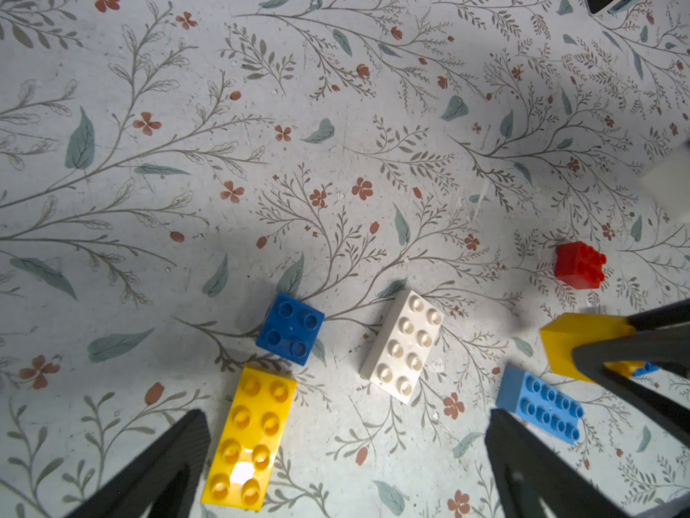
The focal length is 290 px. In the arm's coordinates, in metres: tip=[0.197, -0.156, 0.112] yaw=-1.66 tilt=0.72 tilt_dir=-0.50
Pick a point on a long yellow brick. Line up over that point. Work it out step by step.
Long yellow brick: pixel (249, 438)
Spot straight below the gripper: (293, 370)
Offset right in the image ≈ -0.025 m
Offset up in the image ≈ -0.029 m
Image right, in the arm's axes = (cos(yaw), sin(yaw)) = (cos(-1.66), sin(-1.66)) = (-0.089, -0.996)
Image up, in the arm's axes = (-sin(yaw), cos(yaw)) = (0.996, -0.089)
Move = offset right * image right + offset up * image up = -0.025 * (-0.089, -0.996) + (-0.029) * (0.996, -0.089) = (-0.027, 0.027) m
Goal = tip + move = (0.197, -0.156) + (-0.027, 0.027) = (0.170, -0.129) m
Distance to move = sqrt((-0.027)^2 + 0.027^2) = 0.038 m
Lined up before moving (within 0.02 m)? 0.038 >= 0.02, so no
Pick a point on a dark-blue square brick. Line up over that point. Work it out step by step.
Dark-blue square brick: pixel (289, 327)
Spot straight below the gripper: (293, 370)
Offset right in the image ≈ -0.006 m
Offset up in the image ≈ 0.027 m
Image right, in the arm's axes = (cos(yaw), sin(yaw)) = (cos(-1.66), sin(-1.66)) = (-0.089, -0.996)
Image up, in the arm's axes = (-sin(yaw), cos(yaw)) = (0.996, -0.089)
Move = offset right * image right + offset up * image up = -0.006 * (-0.089, -0.996) + 0.027 * (0.996, -0.089) = (0.027, 0.004) m
Goal = tip + move = (0.197, -0.156) + (0.027, 0.004) = (0.224, -0.152) m
Distance to move = sqrt(0.027^2 + 0.004^2) = 0.027 m
Lined up before moving (within 0.02 m)? 0.027 >= 0.02, so no
